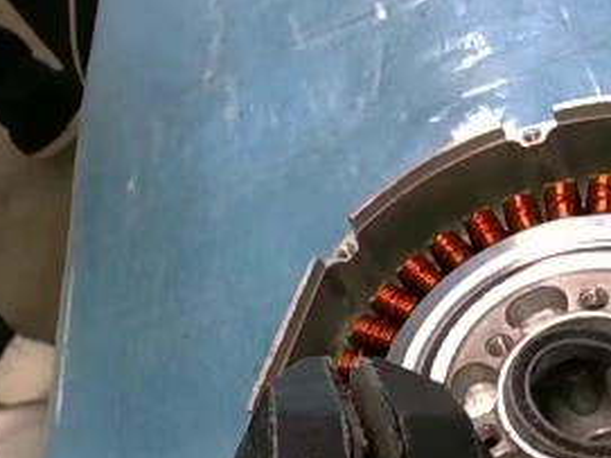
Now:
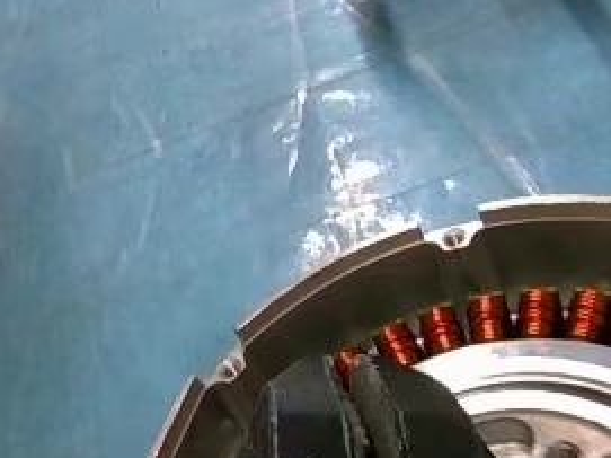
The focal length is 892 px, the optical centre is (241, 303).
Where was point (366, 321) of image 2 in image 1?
[457, 210]
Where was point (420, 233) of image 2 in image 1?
[503, 132]
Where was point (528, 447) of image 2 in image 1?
[597, 296]
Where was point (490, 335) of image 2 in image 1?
[564, 213]
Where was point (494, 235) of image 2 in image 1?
[566, 131]
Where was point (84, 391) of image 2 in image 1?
[210, 285]
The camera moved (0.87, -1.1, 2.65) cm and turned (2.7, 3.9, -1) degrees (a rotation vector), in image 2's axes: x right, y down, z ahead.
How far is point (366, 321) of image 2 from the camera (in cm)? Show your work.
Match in image 1: (457, 210)
Lens distortion: small
With the camera's turn undone = (457, 210) rotated by (-2.7, -3.9, 1) degrees = (394, 257)
Parallax in y = 257 - 321 = -64 px
Pixels from centre = 257 - 303 = -46 px
Depth = (focal length · move down - pixels from centre · move ahead) / parallax = (892 · (-1.1) - (-46) · 2.65) / (-64) = (-981.2 - (-121.9)) / (-64) = -859.3 / (-64) = 13.4 cm
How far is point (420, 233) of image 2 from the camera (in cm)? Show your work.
Match in image 1: (503, 132)
Lens distortion: small
With the camera's turn undone = (503, 132) rotated by (-2.7, -3.9, 1) degrees = (439, 182)
Parallax in y = 182 - 233 = -51 px
Pixels from centre = 182 - 303 = -121 px
Depth = (focal length · move down - pixels from centre · move ahead) / parallax = (892 · (-1.1) - (-121) · 2.65) / (-51) = (-981.2 - (-320.65)) / (-51) = -660.55 / (-51) = 13.0 cm
